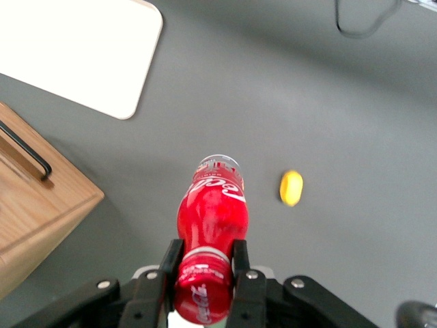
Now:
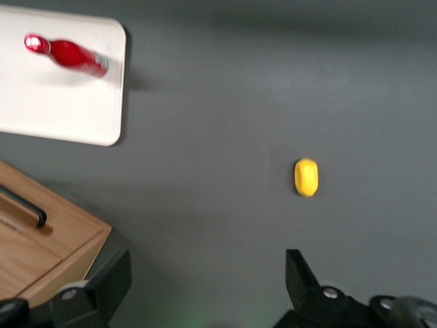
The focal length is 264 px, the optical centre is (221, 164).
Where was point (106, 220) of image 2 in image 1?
[99, 186]
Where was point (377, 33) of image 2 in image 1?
[379, 79]
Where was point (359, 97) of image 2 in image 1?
[351, 130]
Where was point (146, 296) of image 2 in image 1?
[121, 264]
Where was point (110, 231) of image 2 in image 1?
[102, 197]
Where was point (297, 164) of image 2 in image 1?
[285, 175]
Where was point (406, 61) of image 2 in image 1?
[396, 109]
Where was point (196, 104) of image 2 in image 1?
[211, 101]
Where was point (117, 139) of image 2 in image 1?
[130, 116]
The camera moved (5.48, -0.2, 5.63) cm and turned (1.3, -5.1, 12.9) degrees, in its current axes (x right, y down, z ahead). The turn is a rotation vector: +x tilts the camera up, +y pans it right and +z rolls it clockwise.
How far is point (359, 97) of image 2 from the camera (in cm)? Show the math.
In image 1: (351, 130)
Lens distortion: small
With the camera's turn undone = (351, 130) rotated by (-1.3, 5.1, -12.9) degrees = (370, 102)
Shift in x = 370 - 359 = 11 px
Pixels from centre = 370 - 221 = 149 px
Depth = (focal length * move right - pixels from centre * move ahead) / shift = (264 * 5.48 - 149 * 5.63) / 11 = (1446.72 - 838.87) / 11 = 607.85 / 11 = 55.3 cm
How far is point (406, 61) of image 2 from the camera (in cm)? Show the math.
In image 1: (396, 109)
Lens distortion: small
With the camera's turn undone = (396, 109) rotated by (-1.3, 5.1, -12.9) degrees = (413, 69)
Shift in y = 69 - 61 = 8 px, too small to triangulate
Estimated depth ≈ 54.6 cm
